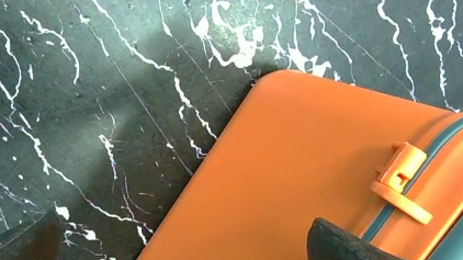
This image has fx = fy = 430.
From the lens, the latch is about 14.0 cm away.
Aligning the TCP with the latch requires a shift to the right.
